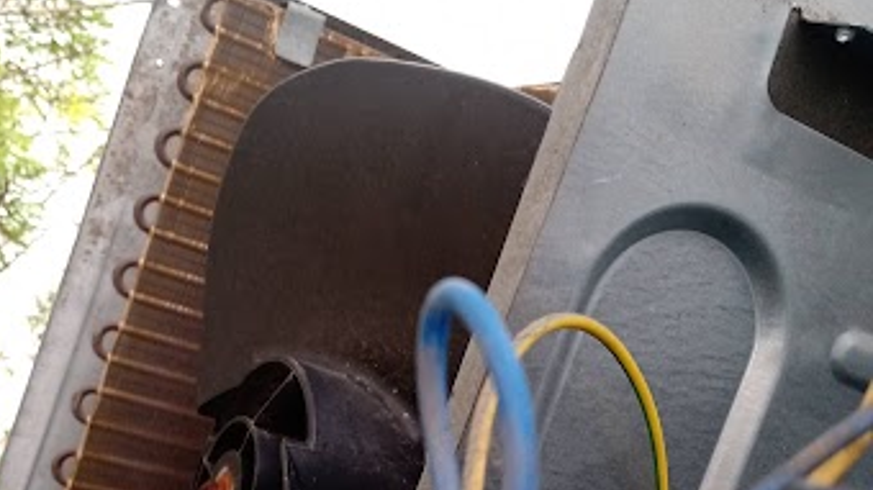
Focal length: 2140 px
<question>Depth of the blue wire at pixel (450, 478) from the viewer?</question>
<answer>44.0 cm</answer>
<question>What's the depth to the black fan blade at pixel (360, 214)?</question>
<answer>75.4 cm</answer>
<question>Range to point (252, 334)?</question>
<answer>78.3 cm</answer>
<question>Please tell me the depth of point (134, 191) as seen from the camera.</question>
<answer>87.2 cm</answer>
